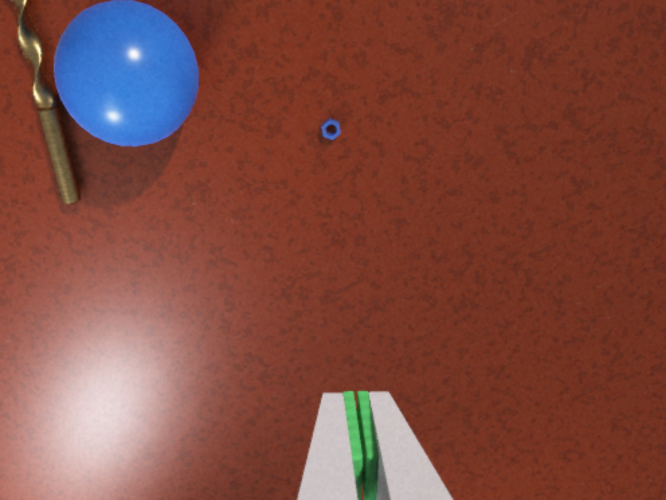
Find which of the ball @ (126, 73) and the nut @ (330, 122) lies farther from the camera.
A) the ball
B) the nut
B) the nut
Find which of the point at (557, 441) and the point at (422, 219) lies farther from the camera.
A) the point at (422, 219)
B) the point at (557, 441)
B) the point at (557, 441)
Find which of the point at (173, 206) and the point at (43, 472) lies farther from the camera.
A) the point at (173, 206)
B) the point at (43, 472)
B) the point at (43, 472)
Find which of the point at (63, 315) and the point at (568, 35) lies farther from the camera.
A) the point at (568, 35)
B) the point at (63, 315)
B) the point at (63, 315)
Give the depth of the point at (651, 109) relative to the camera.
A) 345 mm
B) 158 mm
A) 345 mm
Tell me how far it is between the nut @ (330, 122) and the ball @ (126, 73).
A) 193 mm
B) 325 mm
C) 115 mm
C) 115 mm
